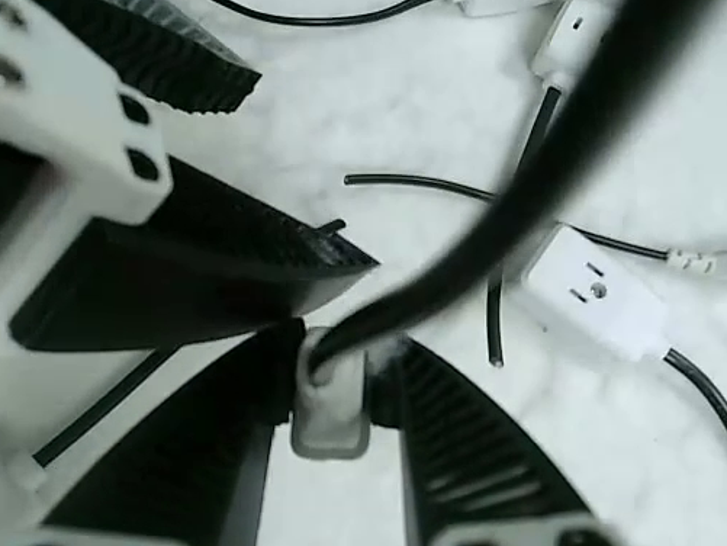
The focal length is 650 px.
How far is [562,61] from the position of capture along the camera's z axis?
0.257 metres

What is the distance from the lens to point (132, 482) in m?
0.090

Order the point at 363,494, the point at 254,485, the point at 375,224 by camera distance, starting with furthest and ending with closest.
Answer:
the point at 375,224
the point at 363,494
the point at 254,485

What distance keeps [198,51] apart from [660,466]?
199 millimetres

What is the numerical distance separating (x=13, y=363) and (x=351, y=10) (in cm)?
18.5

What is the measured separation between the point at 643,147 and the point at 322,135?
130 mm

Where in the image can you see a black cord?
(588,82)

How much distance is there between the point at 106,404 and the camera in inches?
8.39

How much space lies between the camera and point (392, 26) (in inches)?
10.67

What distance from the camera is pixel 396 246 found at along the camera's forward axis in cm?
24.1

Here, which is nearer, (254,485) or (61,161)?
(61,161)

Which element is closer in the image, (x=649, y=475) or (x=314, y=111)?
(x=649, y=475)

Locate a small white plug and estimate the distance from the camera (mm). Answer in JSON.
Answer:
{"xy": [325, 414], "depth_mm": 117}

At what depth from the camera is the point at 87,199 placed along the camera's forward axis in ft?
0.265

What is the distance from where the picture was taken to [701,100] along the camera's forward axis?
27.3 centimetres

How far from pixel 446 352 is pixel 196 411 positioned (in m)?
0.136

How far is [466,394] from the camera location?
11.3cm

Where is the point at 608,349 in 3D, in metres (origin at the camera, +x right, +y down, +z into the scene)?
(0.082, 0.025, 0.219)

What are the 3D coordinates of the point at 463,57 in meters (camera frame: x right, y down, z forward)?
(0.042, -0.089, 0.269)
